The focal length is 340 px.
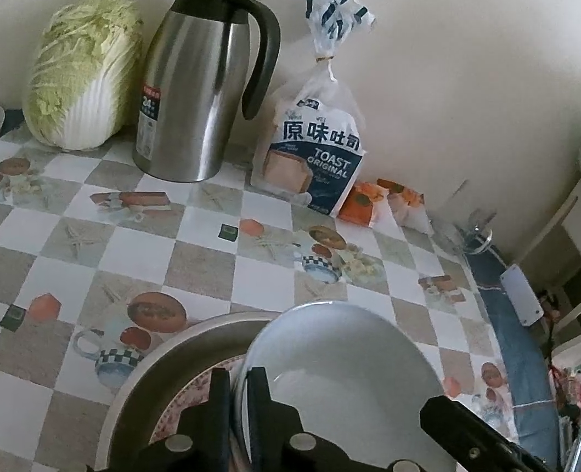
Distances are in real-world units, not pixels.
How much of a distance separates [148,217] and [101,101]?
0.158m

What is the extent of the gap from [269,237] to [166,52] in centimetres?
24.6

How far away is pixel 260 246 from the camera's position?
37.7 centimetres

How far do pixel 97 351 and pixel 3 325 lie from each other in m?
0.093

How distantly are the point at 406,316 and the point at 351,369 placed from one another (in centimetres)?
26.6

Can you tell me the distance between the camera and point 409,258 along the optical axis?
485 millimetres

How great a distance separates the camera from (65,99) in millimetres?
304

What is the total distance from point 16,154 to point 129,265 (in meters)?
0.264

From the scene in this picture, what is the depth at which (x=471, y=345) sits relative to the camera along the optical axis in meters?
0.407

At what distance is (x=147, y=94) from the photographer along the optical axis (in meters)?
0.342

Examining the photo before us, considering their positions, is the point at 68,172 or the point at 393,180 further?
the point at 393,180

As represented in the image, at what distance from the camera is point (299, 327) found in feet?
0.469

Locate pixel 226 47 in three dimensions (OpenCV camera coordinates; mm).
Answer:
(-60, -212, 329)

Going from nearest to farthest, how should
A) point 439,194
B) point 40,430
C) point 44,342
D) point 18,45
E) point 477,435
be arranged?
point 477,435 → point 40,430 → point 44,342 → point 18,45 → point 439,194

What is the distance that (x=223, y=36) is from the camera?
31.6 centimetres

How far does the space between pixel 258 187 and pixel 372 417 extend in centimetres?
35.6

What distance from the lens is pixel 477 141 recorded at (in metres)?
0.522

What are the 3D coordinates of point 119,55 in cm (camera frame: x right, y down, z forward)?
(-18.1, -21.7, 31.1)

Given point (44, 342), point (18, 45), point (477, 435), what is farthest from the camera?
point (18, 45)

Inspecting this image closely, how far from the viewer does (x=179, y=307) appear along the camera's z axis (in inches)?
11.16

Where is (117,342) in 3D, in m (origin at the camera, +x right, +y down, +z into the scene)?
(-0.140, 0.084, 0.236)

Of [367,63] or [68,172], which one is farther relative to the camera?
[367,63]

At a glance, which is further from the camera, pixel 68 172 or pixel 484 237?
pixel 484 237
